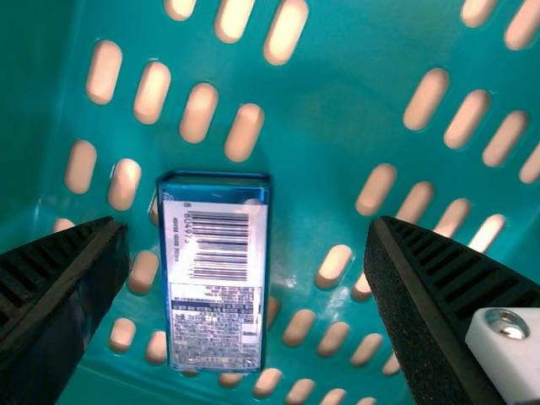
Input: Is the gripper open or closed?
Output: Open
Input: What's the biggest dimension of the blue box at (217, 274)? No need to be exact. Tell me briefly.
Output: About 80 mm, I think.
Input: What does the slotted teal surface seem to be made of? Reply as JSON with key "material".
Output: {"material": "plastic"}
Input: Would a ruler show the blue box at (217, 274) as wider than 20 mm? (Y/N)
Output: Y.
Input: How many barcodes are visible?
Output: One
